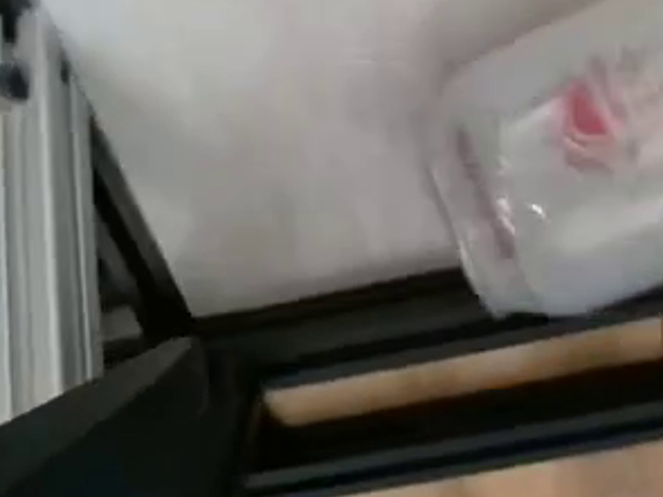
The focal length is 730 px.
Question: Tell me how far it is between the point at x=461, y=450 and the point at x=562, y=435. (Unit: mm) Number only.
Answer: 34

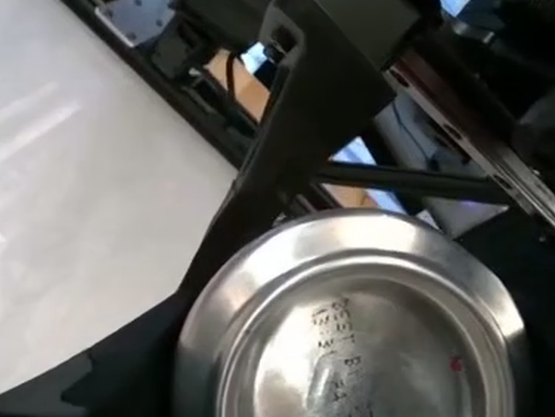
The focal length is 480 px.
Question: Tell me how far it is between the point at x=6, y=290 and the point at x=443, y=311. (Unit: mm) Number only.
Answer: 314

